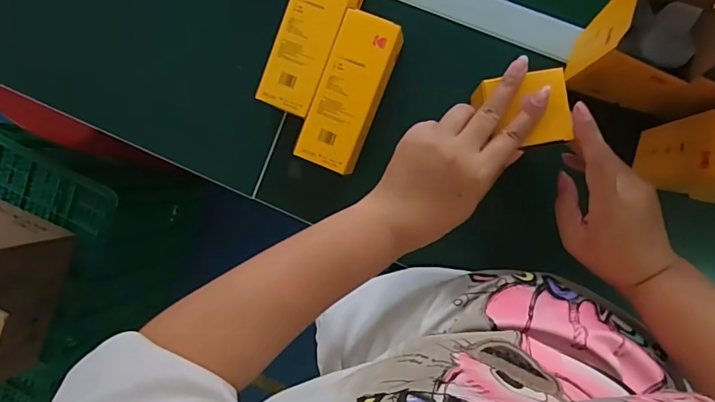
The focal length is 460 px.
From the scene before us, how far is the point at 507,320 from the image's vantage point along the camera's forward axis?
35.7cm

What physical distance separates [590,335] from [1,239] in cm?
103.0

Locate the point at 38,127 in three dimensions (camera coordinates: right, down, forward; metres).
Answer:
(-0.720, -0.166, 1.071)

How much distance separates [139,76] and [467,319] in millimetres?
749

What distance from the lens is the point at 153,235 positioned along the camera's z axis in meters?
1.27

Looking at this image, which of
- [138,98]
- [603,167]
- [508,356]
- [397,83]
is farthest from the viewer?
[138,98]

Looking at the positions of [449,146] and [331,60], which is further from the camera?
[331,60]

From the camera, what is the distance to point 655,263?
363 mm

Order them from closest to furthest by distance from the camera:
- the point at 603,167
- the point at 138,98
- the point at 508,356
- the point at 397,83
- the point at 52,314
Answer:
the point at 508,356
the point at 603,167
the point at 397,83
the point at 138,98
the point at 52,314

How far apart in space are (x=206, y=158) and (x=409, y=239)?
0.67 metres

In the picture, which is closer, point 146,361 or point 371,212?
point 146,361

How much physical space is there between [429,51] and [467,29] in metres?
0.05

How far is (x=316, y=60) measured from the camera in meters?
0.53

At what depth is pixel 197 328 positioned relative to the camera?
357mm

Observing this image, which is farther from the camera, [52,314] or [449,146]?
[52,314]

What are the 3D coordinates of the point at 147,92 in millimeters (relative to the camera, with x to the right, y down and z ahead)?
(-385, -200, 865)

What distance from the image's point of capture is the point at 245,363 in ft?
1.20

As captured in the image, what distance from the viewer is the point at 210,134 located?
0.94 metres

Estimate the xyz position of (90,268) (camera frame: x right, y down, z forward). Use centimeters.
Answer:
(-60.8, 15.5, 107.6)

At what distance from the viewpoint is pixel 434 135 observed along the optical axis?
1.223 ft

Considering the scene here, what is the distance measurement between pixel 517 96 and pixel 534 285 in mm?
160

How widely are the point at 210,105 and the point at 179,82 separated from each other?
67mm

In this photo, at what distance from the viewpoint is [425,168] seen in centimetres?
36.3
